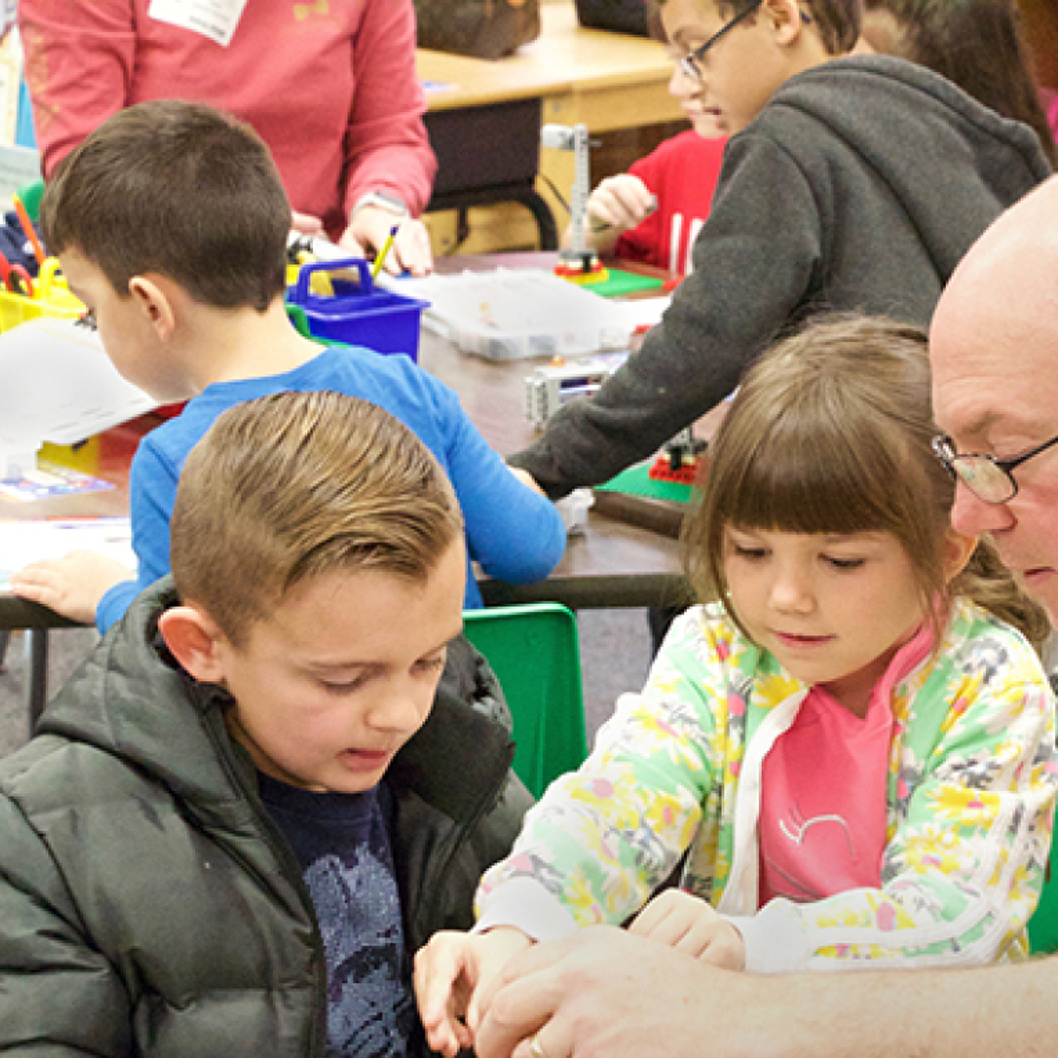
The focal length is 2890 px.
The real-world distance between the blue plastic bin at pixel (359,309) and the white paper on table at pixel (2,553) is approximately 0.5 metres.
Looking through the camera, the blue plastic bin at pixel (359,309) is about 2.8 metres away.
